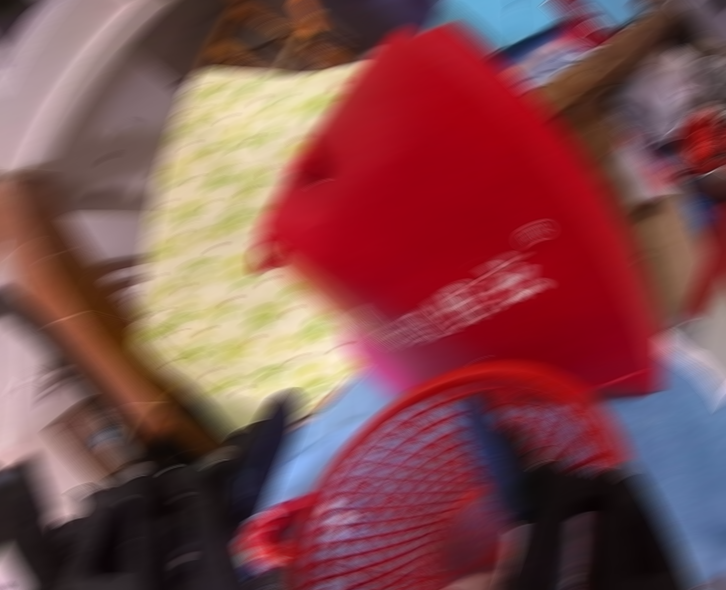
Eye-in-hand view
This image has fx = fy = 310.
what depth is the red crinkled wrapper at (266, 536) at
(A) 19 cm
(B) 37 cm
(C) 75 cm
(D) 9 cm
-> (B) 37 cm
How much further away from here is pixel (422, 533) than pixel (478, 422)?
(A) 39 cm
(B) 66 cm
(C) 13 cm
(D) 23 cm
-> (C) 13 cm
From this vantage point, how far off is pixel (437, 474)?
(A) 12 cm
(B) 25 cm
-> (B) 25 cm
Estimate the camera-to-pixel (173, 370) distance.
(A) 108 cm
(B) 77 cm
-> (A) 108 cm
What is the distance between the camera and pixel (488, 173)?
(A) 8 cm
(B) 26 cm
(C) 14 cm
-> (C) 14 cm
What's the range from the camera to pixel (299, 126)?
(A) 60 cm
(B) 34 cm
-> (A) 60 cm
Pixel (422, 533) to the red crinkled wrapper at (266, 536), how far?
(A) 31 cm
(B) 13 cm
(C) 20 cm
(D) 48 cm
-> (A) 31 cm
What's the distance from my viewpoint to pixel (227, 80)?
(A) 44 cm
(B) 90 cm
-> (B) 90 cm
